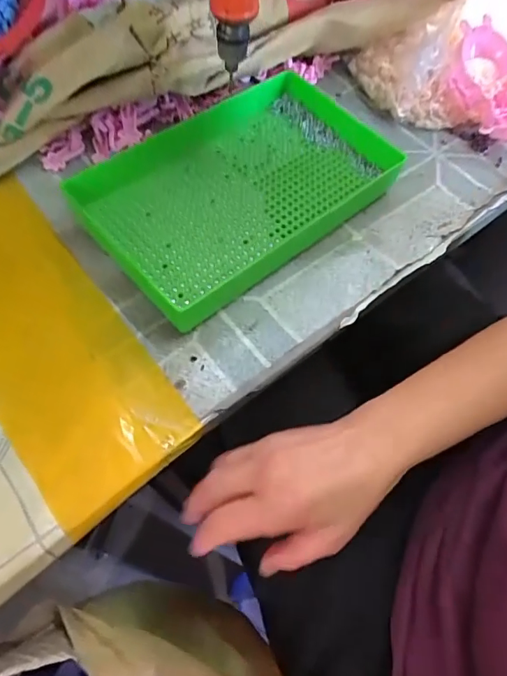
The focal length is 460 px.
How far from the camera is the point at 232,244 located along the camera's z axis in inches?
14.12

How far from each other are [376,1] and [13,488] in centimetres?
48.8

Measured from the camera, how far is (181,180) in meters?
0.384

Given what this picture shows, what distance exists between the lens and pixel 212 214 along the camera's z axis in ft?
1.210

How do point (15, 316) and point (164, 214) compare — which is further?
point (164, 214)

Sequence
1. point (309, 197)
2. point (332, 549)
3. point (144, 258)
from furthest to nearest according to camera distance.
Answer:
point (309, 197), point (144, 258), point (332, 549)

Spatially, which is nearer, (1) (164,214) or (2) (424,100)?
(1) (164,214)

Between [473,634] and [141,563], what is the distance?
26.93 inches

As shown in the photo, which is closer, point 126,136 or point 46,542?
point 46,542

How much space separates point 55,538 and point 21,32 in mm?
369

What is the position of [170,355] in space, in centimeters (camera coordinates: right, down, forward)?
(-5.8, 1.2, 32.2)

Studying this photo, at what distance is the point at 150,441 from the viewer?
29.2cm

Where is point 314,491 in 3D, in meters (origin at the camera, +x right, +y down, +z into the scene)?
(0.038, 0.096, 0.291)

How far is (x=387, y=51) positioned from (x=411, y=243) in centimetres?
20.4

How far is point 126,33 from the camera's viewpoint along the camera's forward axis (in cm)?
35.4

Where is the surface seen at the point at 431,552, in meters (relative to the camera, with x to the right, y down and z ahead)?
(0.123, 0.148, 0.318)

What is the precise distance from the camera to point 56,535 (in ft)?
0.870

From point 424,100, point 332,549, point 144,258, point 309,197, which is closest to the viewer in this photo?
point 332,549

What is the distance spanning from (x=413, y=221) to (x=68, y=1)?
36.2 centimetres

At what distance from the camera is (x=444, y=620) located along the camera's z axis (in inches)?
11.00

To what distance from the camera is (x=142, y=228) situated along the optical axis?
358 mm

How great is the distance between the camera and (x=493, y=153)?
1.446 ft

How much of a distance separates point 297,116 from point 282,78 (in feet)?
0.114
